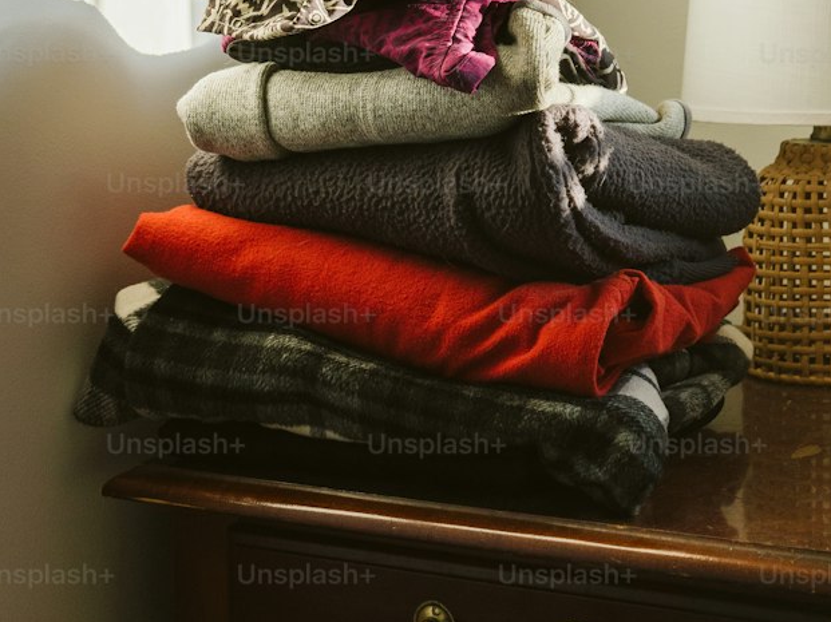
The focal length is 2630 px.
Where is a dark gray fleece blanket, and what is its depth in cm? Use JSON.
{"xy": [513, 199], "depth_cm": 153.2}
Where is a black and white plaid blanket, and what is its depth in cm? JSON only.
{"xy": [398, 400], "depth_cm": 155.4}
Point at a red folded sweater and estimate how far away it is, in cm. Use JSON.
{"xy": [438, 301], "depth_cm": 155.9}
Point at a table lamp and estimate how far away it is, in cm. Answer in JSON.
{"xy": [828, 60], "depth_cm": 180.8}
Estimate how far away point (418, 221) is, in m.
1.559
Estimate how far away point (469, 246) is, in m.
1.550
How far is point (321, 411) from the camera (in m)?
1.586
